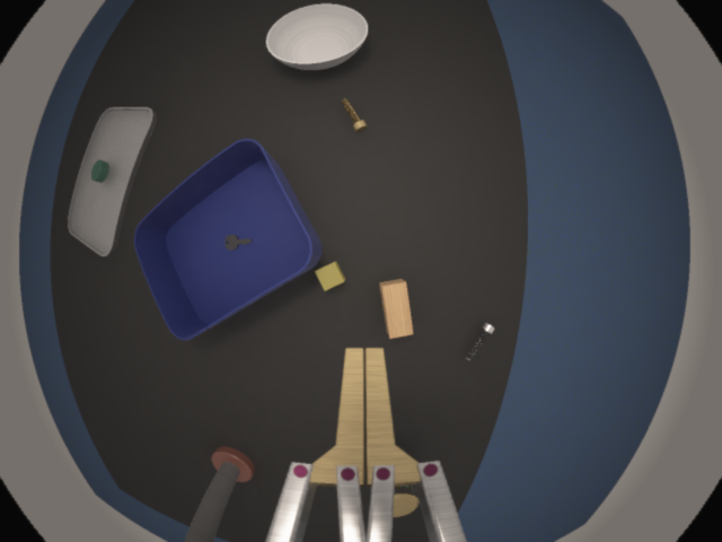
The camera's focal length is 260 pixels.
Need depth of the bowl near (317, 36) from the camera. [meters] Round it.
0.32 meters
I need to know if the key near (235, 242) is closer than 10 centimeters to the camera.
no
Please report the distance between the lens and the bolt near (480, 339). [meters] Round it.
0.35 meters
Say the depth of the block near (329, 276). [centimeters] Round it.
33 centimeters
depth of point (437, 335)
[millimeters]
363 millimeters
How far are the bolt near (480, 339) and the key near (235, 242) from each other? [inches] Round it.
15 inches
